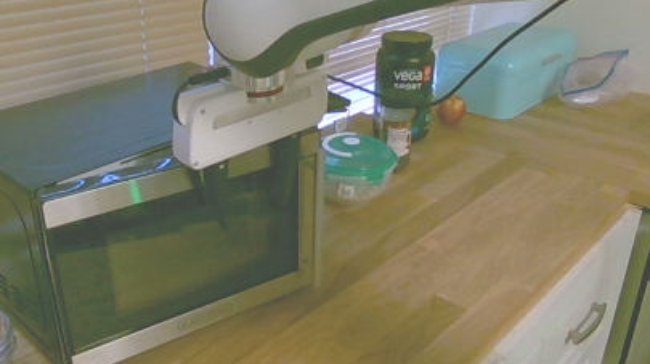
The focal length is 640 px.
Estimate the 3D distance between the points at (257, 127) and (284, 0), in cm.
23.5
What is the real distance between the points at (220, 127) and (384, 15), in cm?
26.0
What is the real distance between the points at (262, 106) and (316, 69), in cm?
7.4
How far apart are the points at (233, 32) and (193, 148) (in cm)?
17.2
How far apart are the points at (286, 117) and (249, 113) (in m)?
0.06
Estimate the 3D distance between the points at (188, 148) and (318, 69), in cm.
18.0
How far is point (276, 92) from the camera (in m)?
0.68
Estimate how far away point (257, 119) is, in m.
0.69
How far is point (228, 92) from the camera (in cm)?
65.4
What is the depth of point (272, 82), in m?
0.66
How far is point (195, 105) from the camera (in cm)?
63.2
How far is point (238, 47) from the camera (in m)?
0.51
